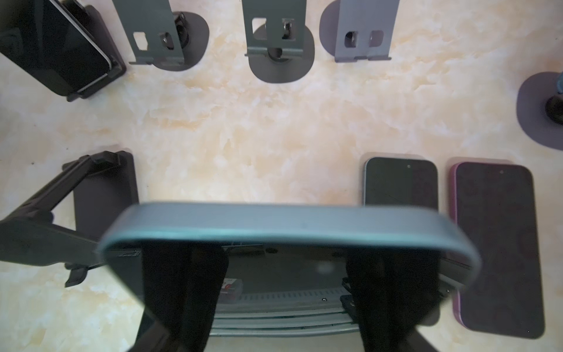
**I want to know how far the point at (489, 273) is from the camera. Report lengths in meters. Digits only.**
0.182

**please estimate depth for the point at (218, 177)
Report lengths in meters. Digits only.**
0.225

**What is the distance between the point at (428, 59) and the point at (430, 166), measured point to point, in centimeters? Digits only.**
12.5

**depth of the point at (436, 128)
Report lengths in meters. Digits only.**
0.216

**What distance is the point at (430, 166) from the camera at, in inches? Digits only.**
7.8

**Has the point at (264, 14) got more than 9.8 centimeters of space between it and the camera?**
Yep.

